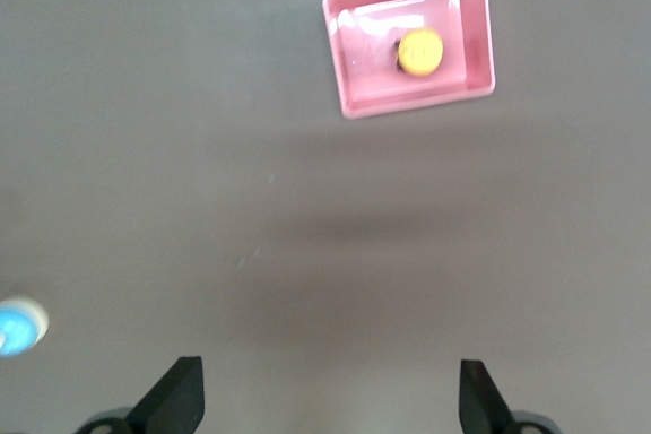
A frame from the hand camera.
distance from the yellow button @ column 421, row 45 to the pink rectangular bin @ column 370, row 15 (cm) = 9.5
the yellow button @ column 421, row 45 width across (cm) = 4.0
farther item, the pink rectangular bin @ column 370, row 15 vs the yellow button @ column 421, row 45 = pink rectangular bin
